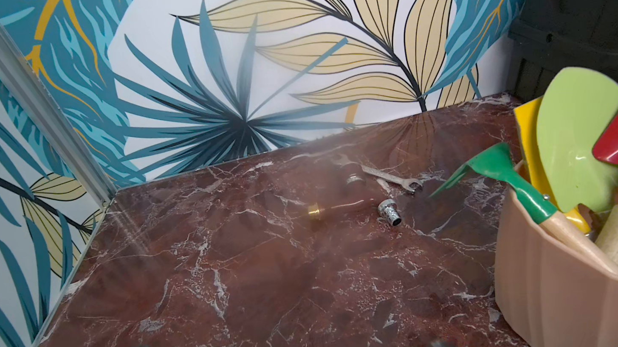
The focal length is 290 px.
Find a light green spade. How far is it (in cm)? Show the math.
Pixel: (577, 134)
Opposite edges: (580, 68), (585, 205)
Span in the image = √((585 − 580)² + (205 − 68)²) = 137 px
Real span ≈ 9.7 cm
Distance from the camera = focal length × real span ÷ span in the image = 290 × 9.7 ÷ 137 = 20.5 cm
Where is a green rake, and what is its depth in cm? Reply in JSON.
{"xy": [492, 165], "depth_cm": 20.8}
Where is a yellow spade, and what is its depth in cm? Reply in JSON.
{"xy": [529, 130], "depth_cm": 21.2}
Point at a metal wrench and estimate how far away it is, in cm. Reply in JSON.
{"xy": [386, 176], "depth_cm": 42.4}
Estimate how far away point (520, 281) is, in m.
0.209
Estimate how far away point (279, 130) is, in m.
0.566
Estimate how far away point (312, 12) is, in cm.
45.9
